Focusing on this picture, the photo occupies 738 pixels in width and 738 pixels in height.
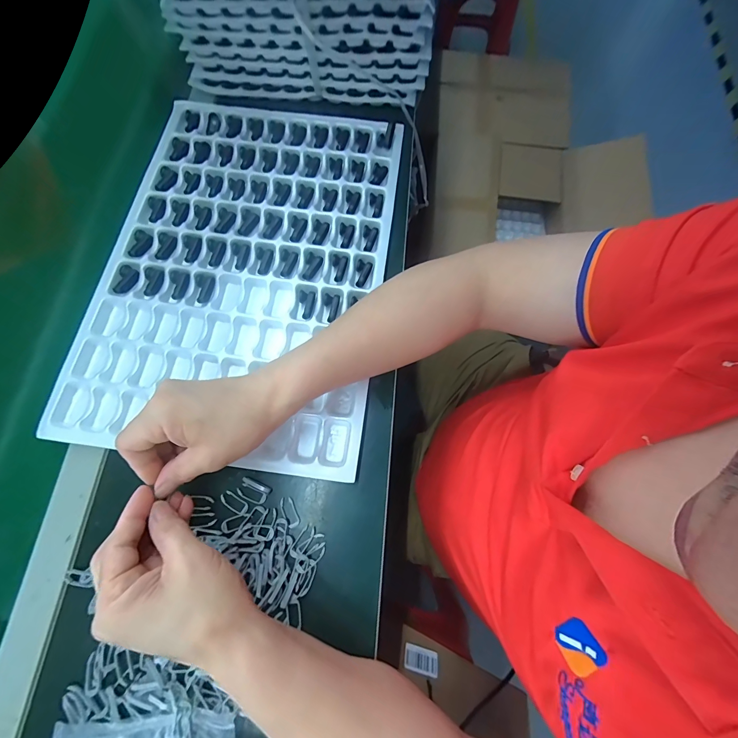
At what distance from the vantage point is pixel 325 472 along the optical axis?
1.095 ft

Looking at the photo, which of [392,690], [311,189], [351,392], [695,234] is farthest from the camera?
[311,189]

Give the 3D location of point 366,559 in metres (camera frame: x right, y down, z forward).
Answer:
(-0.002, 0.188, 0.329)

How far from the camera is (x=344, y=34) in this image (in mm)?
410

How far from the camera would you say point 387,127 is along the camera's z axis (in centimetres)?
45.1

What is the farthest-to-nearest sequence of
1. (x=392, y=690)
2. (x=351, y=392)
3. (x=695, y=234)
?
(x=351, y=392), (x=392, y=690), (x=695, y=234)

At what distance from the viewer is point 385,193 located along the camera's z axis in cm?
43.1

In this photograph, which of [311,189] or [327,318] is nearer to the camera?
[327,318]

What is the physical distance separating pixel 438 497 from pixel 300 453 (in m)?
0.186

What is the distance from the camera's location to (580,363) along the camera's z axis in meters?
0.261

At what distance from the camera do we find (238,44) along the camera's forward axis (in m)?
0.432

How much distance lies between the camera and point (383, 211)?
0.424 metres

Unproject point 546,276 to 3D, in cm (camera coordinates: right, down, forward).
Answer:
(14.9, -7.8, 28.1)

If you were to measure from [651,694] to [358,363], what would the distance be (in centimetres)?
26.7

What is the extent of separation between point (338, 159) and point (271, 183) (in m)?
0.096

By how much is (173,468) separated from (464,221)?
1.016 m

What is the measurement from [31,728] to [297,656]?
0.260 meters

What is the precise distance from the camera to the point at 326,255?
0.408m

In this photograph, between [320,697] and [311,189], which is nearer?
[320,697]

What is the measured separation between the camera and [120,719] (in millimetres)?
282

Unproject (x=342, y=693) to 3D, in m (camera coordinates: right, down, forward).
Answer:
(-0.020, 0.241, 0.248)

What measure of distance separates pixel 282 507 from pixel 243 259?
0.954ft

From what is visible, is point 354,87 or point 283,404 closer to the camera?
point 283,404
